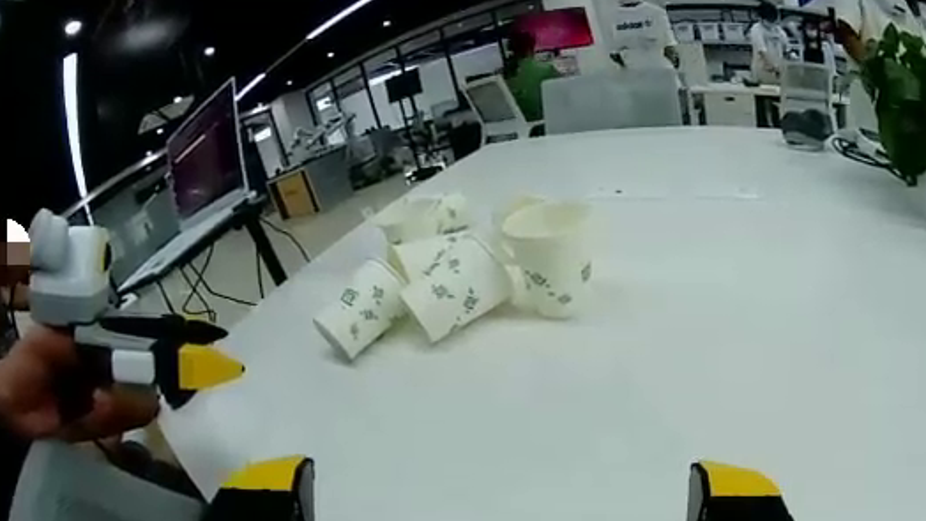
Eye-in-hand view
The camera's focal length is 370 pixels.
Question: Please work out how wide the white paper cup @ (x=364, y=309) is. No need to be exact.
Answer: Around 5 centimeters across.

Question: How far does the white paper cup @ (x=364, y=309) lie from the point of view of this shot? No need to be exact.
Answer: 32 centimeters, roughly.

